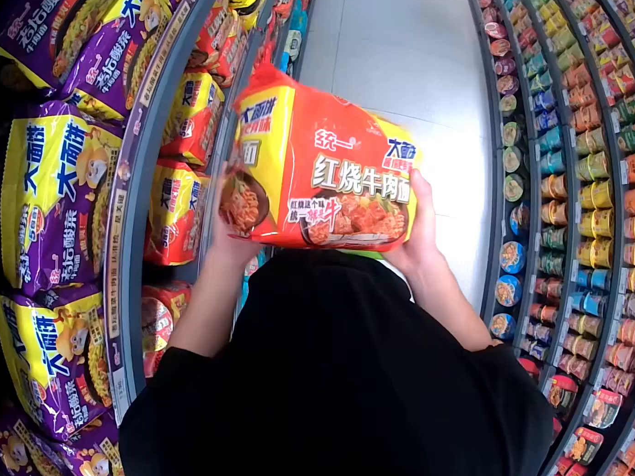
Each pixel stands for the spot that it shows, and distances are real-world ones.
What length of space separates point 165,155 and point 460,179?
1.99m

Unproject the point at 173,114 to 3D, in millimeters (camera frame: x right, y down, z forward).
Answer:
(-321, -277, 526)

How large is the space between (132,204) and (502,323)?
1.83 meters

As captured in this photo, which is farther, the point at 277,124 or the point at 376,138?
the point at 376,138

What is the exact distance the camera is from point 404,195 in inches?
12.04

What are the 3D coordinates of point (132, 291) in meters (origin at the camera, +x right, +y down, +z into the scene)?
(-0.259, 0.072, 0.326)

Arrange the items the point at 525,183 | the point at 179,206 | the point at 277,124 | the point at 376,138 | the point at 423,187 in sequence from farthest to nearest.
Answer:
the point at 525,183 → the point at 179,206 → the point at 423,187 → the point at 376,138 → the point at 277,124

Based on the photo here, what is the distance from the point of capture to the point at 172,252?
1.732 ft

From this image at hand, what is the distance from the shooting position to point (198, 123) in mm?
541

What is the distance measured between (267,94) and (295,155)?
0.193 ft

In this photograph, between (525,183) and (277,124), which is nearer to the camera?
(277,124)

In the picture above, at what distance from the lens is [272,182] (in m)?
0.21

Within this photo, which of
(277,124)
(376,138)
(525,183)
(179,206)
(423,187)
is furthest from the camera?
(525,183)

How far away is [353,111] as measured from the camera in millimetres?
245

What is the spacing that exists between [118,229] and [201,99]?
0.37 m

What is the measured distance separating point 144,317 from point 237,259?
259 mm

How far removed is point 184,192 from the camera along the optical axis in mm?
528

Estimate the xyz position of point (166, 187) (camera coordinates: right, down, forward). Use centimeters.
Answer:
(-31.2, -10.5, 51.5)

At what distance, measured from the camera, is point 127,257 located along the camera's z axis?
12.57 inches

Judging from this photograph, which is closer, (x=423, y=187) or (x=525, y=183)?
(x=423, y=187)

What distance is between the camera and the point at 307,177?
22.4 cm

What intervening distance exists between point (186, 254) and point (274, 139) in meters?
0.46

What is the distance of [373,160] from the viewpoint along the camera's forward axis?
10.55 inches
